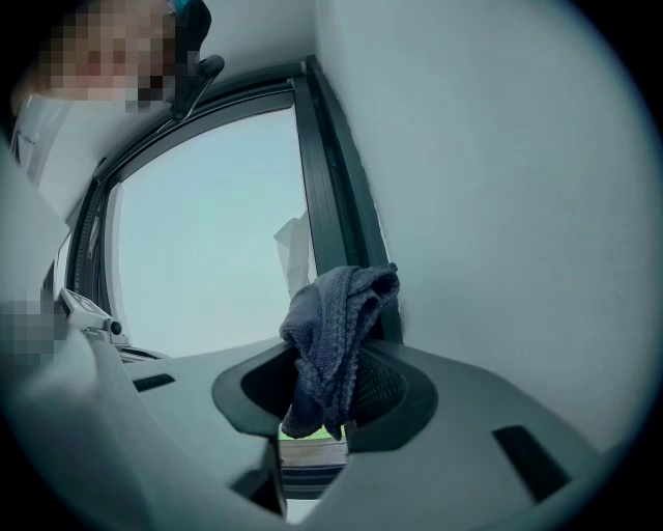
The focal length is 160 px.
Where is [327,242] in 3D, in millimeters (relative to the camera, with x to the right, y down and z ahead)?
(-3, -20, 157)

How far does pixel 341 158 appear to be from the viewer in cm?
15.2

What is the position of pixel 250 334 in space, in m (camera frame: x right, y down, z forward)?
(-0.178, 0.160, 0.305)

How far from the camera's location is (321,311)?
80 mm

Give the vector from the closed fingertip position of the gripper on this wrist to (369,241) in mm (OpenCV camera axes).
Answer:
(40, -71, 25)

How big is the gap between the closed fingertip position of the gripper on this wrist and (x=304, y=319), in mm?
36

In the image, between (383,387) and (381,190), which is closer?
(383,387)

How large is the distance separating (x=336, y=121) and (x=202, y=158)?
42.7 cm

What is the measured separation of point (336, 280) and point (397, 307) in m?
0.07

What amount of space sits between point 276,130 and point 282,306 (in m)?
0.45

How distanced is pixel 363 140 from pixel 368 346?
17.9 cm

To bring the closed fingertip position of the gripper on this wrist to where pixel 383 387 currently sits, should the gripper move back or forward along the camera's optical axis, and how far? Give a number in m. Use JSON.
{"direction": "back", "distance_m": 0.046}

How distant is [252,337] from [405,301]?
0.33 meters

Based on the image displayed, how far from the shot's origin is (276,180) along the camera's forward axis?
0.33 m

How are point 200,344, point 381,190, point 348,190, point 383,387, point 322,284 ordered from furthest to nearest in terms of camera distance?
point 200,344, point 348,190, point 381,190, point 322,284, point 383,387

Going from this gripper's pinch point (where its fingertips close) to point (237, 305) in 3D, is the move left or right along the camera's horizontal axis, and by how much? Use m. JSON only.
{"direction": "left", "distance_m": 0.198}

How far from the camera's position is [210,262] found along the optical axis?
0.32 m

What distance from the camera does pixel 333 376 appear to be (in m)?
0.07

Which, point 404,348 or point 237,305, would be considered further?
point 237,305

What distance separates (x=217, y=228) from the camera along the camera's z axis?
1.051 ft

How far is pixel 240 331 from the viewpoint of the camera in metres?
0.30

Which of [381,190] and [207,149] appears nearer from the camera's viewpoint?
[381,190]

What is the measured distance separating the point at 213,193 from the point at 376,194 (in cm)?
40.5

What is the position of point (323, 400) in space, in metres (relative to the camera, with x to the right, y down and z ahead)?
(-0.004, 0.076, 0.069)

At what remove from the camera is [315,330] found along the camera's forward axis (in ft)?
0.25

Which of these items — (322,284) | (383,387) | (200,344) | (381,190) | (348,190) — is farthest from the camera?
(200,344)

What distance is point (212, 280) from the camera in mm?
312
